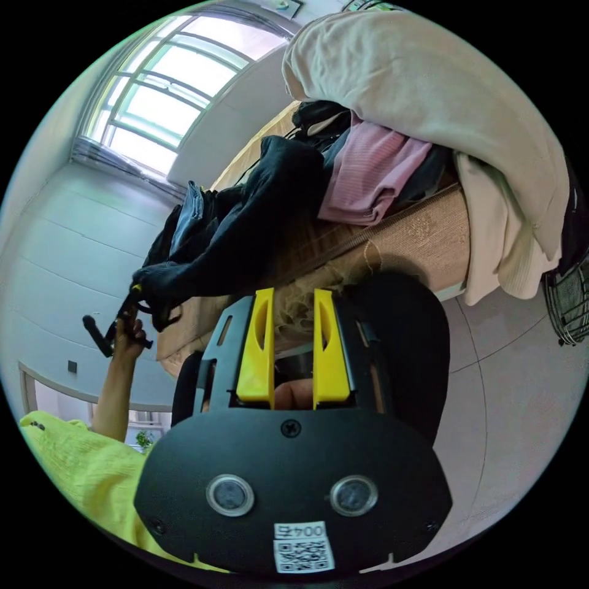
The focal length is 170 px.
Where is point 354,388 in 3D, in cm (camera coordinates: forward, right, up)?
(6.1, 2.3, -3.6)

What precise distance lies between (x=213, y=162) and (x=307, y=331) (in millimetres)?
2178

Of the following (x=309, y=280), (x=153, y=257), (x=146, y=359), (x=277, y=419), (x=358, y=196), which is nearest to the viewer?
(x=277, y=419)

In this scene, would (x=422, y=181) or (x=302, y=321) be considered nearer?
(x=422, y=181)

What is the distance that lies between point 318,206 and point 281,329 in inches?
8.60

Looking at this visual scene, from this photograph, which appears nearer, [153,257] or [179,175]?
[153,257]

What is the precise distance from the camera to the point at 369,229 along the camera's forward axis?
7.30 inches

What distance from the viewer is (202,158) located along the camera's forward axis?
1380 mm

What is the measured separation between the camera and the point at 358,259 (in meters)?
0.205

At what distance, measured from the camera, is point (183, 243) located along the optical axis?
0.576 meters

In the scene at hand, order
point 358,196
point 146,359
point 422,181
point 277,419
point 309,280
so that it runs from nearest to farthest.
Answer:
point 277,419 → point 422,181 → point 358,196 → point 309,280 → point 146,359

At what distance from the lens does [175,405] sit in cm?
34.8

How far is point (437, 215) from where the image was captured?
14.2 cm

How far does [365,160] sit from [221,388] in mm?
263

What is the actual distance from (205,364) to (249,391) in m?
0.026

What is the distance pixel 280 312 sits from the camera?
29.3 cm

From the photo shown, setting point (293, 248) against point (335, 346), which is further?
point (293, 248)

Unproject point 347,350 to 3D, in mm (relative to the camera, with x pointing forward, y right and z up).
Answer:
(76, 24, -23)

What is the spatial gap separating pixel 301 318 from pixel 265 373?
21.9cm

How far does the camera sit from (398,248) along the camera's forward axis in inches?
7.08

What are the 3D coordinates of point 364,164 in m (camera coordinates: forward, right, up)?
(0.166, 0.086, 0.170)

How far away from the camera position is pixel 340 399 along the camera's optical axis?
60 mm

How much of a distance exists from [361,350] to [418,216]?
0.588ft
